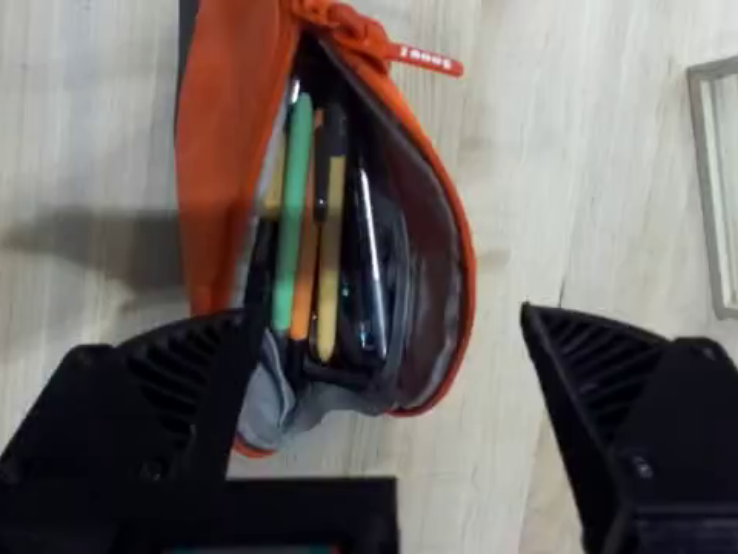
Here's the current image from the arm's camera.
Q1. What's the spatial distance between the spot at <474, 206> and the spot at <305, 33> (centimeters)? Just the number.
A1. 15.8

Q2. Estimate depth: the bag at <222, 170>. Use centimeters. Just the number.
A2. 22.9

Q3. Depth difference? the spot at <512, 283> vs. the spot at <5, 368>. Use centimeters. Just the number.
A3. 7.8

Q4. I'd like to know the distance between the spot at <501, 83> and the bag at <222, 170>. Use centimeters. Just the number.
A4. 19.1

